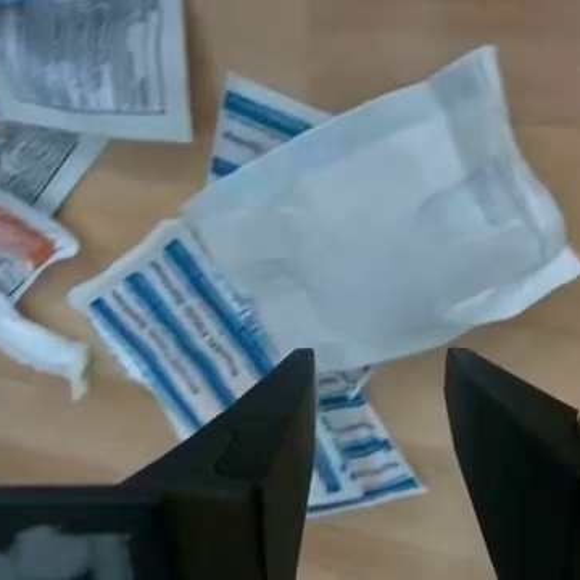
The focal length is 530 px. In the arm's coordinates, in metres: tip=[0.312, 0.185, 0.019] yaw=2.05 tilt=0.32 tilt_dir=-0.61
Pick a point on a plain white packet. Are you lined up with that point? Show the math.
Plain white packet: at (382, 231)
Spot straight below the gripper: (413, 318)
Offset right in the picture ≈ -0.009 m
Offset up in the picture ≈ 0.022 m
Picture right, in the arm's axes = (cos(yaw), sin(yaw)) = (cos(2.05), sin(2.05)) = (-0.461, 0.887)
Picture up, in the arm's axes = (-sin(yaw), cos(yaw)) = (-0.887, -0.461)
Move = offset right * picture right + offset up * picture up = -0.009 * (-0.461, 0.887) + 0.022 * (-0.887, -0.461) = (-0.015, -0.018) m
Goal = tip + move = (0.312, 0.185) + (-0.015, -0.018) = (0.297, 0.167) m
Length of the move = sqrt((-0.015)^2 + (-0.018)^2) = 0.023 m
Lined up (within 0.02 m)? 0.023 >= 0.02, so no
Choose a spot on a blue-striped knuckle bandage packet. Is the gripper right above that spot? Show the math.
Blue-striped knuckle bandage packet: at (181, 332)
Spot straight below the gripper: (413, 318)
Offset right in the picture ≈ -0.067 m
Offset up in the picture ≈ -0.016 m
Picture right, in the arm's axes = (cos(yaw), sin(yaw)) = (cos(2.05), sin(2.05)) = (-0.461, 0.887)
Picture up, in the arm's axes = (-sin(yaw), cos(yaw)) = (-0.887, -0.461)
Move = offset right * picture right + offset up * picture up = -0.067 * (-0.461, 0.887) + (-0.016) * (-0.887, -0.461) = (0.045, -0.052) m
Goal = tip + move = (0.312, 0.185) + (0.045, -0.052) = (0.357, 0.133) m
Length of the move = sqrt(0.045^2 + (-0.052)^2) = 0.069 m
Lined up (within 0.02 m)? 0.069 >= 0.02, so no
